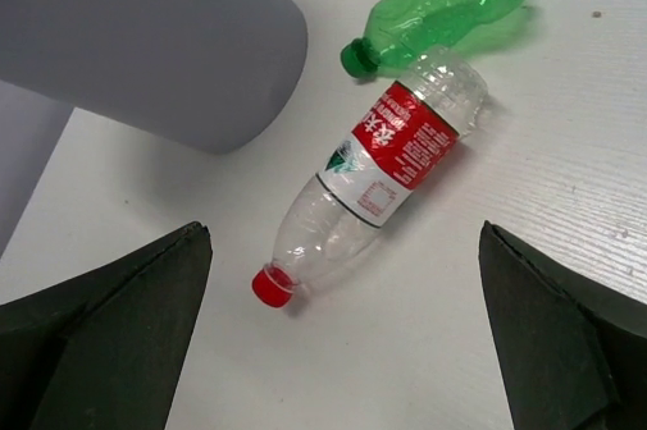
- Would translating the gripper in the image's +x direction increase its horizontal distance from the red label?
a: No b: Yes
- a
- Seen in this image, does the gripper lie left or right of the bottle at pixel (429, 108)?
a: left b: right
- a
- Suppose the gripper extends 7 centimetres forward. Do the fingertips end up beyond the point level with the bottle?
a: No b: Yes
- a
